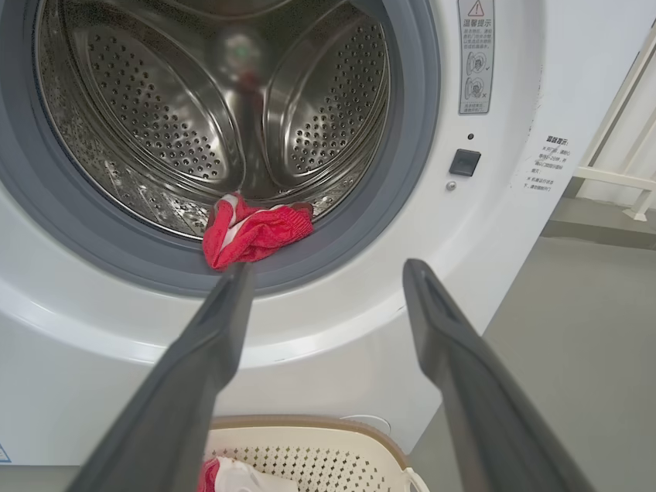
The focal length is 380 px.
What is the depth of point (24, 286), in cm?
32.9
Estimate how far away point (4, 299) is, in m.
0.320
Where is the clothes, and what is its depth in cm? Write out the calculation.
Pixel: (254, 230)
Endpoints: (202, 238), (310, 209)
Span in the image = sqrt((310 - 202)**2 + (238 - 209)**2) = 112 px
Actual span ~ 11.3 cm
Distance from the camera = focal length * actual span / span in the image = 380 * 11.3 / 112 = 38.3 cm
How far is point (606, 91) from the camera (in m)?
0.294
